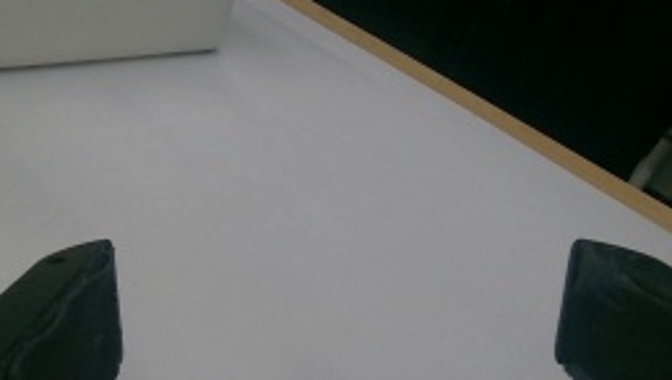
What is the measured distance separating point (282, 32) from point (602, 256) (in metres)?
0.446

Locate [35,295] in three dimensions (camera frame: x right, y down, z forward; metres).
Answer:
(-0.041, 0.014, 0.072)

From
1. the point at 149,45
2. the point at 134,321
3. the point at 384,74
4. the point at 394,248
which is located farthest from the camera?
the point at 384,74

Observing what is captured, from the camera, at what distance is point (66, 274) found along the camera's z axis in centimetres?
7.9

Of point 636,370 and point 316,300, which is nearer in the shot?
point 636,370

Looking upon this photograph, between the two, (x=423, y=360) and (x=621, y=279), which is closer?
(x=621, y=279)

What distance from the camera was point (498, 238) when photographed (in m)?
0.332

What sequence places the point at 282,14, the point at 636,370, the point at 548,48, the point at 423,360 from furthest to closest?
the point at 548,48, the point at 282,14, the point at 423,360, the point at 636,370

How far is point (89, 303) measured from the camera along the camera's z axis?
8.0cm

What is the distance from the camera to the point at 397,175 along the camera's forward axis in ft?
1.172

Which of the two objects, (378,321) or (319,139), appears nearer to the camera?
(378,321)

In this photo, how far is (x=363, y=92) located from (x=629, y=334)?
0.378 meters

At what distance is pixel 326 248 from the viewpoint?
27.6 cm

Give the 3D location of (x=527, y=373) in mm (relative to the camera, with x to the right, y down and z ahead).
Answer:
(83, 81, 249)

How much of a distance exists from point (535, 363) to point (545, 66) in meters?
1.746

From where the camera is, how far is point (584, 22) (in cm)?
175.9

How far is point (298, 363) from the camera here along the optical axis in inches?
8.39

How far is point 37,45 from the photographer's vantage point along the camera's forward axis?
0.320 metres

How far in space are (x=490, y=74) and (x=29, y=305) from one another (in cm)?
177.6

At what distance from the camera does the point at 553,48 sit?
182.0cm

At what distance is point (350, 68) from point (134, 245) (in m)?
0.291

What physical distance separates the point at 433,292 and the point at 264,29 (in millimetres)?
311

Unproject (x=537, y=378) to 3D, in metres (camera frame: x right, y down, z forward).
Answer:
(0.087, 0.082, 0.248)
